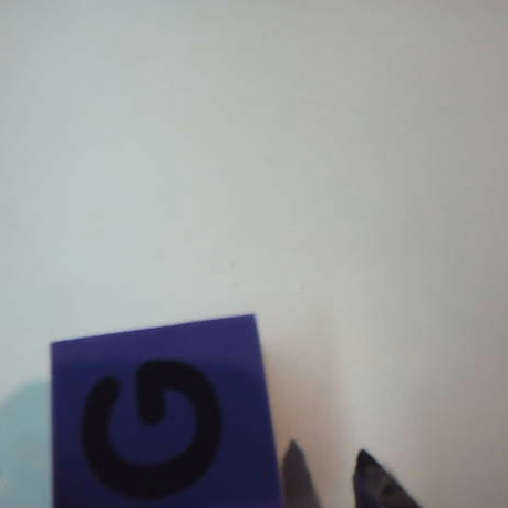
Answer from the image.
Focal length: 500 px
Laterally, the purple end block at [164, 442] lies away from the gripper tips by 3 mm left.
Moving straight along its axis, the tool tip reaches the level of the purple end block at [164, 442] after 15 mm.
